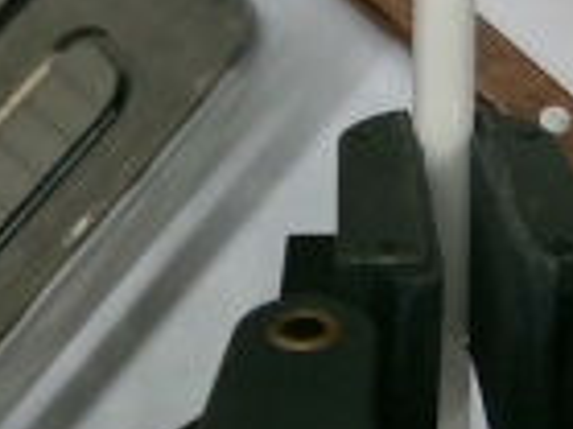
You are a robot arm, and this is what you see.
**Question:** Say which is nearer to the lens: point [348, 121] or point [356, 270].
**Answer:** point [356, 270]

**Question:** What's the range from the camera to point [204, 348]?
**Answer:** around 18.9 centimeters

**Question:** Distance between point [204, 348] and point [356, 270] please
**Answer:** around 11.6 centimeters

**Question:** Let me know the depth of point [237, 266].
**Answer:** around 19.1 centimeters

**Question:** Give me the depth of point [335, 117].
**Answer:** around 19.5 centimeters

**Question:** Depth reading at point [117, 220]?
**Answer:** around 19.8 centimeters

